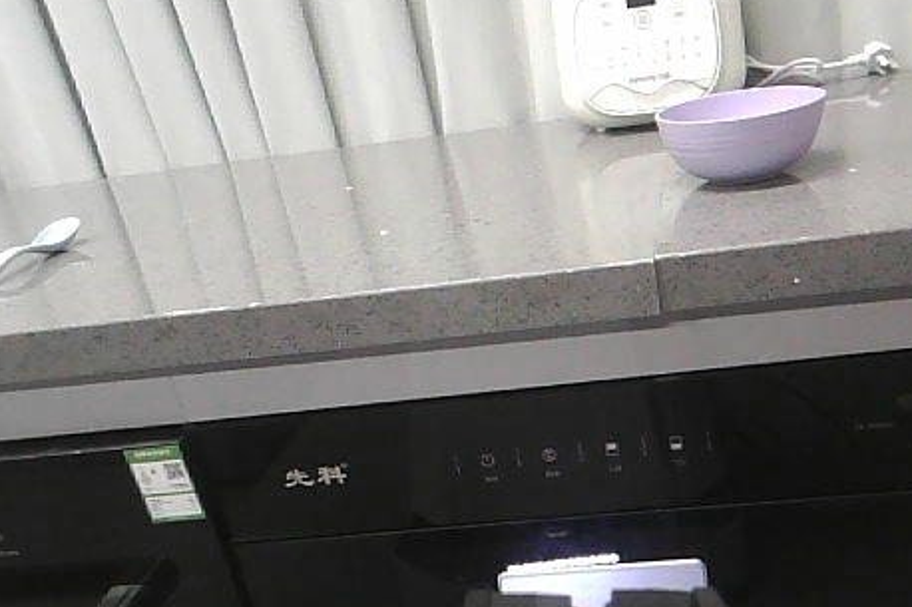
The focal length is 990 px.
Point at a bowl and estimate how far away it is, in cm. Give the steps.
Pixel: (737, 134)
Edge pixels: (666, 147), (818, 125)
Span in pixels = √((818 - 666)² + (147 - 125)²) = 154 px
Physical span ≈ 11.7 cm
Depth = focal length × physical span / span in pixels = 990 × 11.7 / 154 = 75.2 cm
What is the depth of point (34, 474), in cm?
77.4
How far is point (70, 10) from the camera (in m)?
1.263
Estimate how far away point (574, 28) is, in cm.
103.1
